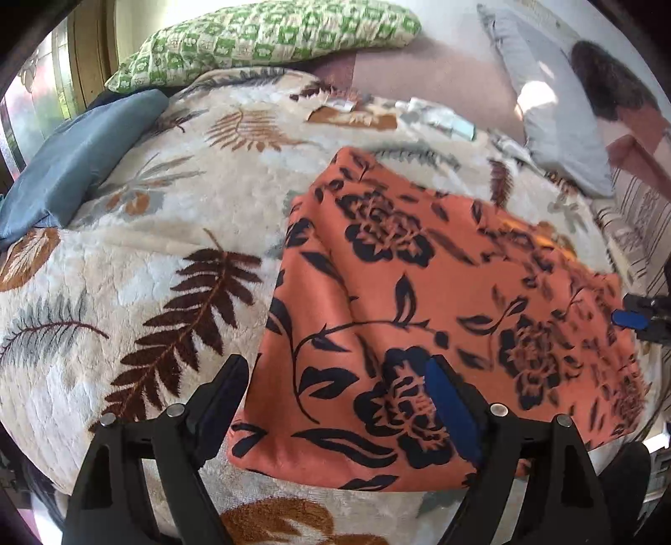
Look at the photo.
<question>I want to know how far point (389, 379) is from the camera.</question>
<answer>Approximately 13 centimetres.</answer>
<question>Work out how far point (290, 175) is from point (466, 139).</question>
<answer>Approximately 40 centimetres.</answer>
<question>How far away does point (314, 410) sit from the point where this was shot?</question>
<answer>Approximately 11 centimetres.</answer>
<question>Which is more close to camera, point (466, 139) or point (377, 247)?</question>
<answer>Point (377, 247).</answer>
